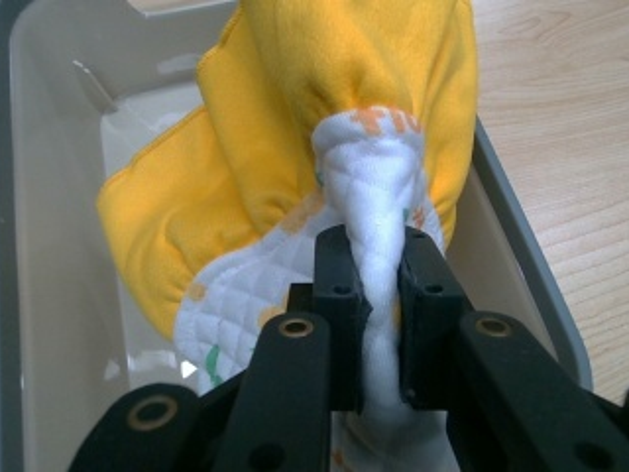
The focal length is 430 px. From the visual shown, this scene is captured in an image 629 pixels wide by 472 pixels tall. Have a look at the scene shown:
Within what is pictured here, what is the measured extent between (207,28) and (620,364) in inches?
11.93

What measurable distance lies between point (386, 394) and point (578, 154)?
0.850 feet

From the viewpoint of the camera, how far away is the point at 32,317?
0.535ft

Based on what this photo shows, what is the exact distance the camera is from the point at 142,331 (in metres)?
0.230

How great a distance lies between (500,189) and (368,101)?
0.092 m

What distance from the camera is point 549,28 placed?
0.309 metres

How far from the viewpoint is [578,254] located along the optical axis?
0.247m

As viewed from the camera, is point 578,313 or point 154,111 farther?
point 154,111

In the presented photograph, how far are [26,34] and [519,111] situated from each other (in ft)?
0.946

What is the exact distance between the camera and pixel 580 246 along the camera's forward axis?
249mm

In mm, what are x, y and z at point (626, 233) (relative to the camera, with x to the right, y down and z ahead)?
(190, -2, 253)

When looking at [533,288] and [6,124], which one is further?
[6,124]

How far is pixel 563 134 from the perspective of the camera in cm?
27.7

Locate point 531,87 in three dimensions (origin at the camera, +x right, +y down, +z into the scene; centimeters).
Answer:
(15.1, -10.3, 29.0)

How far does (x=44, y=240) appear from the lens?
0.603ft

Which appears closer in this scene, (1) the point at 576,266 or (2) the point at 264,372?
(2) the point at 264,372

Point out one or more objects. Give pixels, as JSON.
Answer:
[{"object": "yellow cloth", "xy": [303, 118]}]

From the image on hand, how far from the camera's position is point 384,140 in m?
0.092
